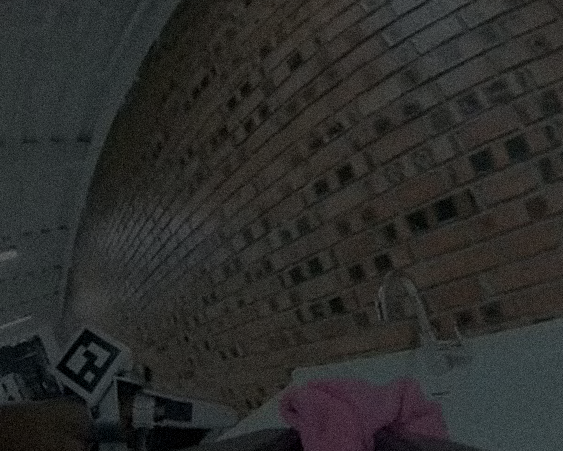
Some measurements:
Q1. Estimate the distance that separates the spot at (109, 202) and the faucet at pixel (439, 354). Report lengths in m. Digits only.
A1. 2.09

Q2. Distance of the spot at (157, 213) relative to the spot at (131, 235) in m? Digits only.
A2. 0.41

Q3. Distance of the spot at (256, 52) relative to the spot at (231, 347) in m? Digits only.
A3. 1.06

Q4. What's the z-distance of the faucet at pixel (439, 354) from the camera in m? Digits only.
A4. 0.47

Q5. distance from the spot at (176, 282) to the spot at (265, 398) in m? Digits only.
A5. 0.68

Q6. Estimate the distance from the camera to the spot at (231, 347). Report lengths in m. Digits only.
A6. 1.09

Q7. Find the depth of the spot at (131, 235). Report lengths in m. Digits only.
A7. 1.64

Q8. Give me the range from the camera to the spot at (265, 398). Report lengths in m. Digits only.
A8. 0.99

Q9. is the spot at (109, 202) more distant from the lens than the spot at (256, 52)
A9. yes

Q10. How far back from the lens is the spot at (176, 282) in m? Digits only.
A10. 1.32

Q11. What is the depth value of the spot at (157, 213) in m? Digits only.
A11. 1.37

